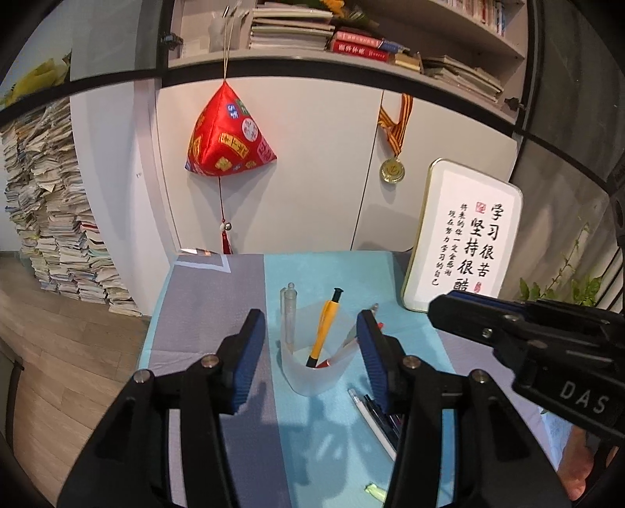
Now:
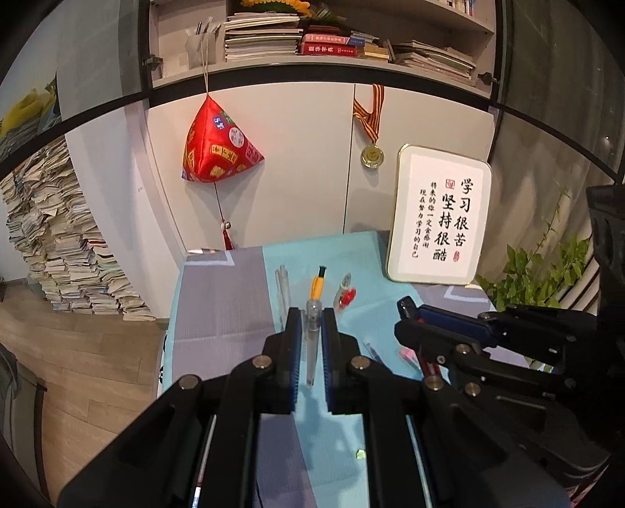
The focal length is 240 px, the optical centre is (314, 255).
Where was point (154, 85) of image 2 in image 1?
[170, 64]
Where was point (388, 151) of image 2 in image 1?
[409, 167]
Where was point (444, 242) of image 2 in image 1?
[467, 271]
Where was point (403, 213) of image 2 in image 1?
[429, 234]
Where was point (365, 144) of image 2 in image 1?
[386, 157]
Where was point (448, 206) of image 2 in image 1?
[476, 232]
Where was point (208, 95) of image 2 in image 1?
[225, 80]
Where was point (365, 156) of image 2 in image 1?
[385, 169]
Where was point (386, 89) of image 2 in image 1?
[414, 100]
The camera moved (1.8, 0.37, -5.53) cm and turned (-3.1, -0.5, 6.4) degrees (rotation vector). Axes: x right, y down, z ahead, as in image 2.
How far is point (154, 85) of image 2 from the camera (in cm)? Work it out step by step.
Match in image 1: (170, 64)
Lens distortion: too large to triangulate
Estimated depth ≈ 37.0 cm
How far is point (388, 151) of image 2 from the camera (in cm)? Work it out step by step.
Match in image 1: (409, 167)
Lens distortion: too large to triangulate
Estimated depth ≈ 60.0 cm
